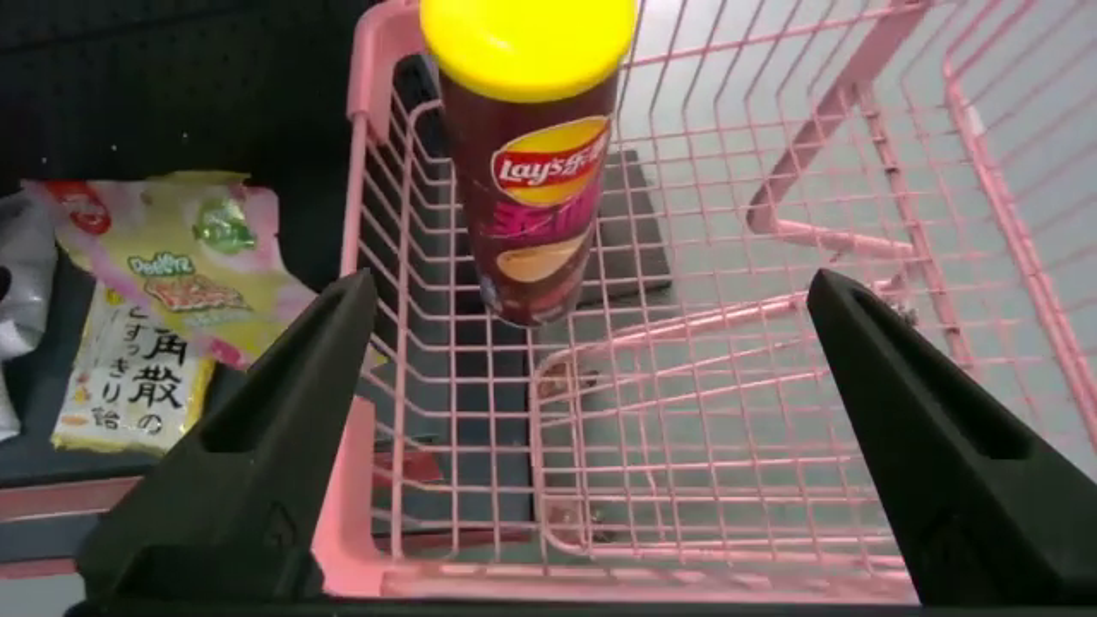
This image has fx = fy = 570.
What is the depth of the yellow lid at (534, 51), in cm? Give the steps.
Physical size ≈ 6.2 cm
Edge pixels: (432, 51), (624, 51)
Size in the image = 624 - 432 = 192 px
Distance from the camera = focal length * physical size / size in the image = 570 * 6.2 / 192 = 18.4 cm
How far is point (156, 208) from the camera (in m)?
0.331
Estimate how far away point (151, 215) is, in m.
0.335
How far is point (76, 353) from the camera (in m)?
0.520
